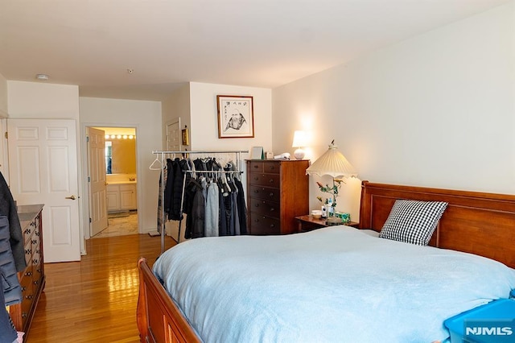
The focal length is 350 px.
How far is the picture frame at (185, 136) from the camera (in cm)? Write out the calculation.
Endpoints: (185, 126), (187, 145)
Real size ≈ 27.9 cm
Size in pixels = √((187 - 185)² + (145 - 126)²) = 19 px
Depth = focal length · real size / size in pixels = 350 · 27.9 / 19 = 513.9 cm
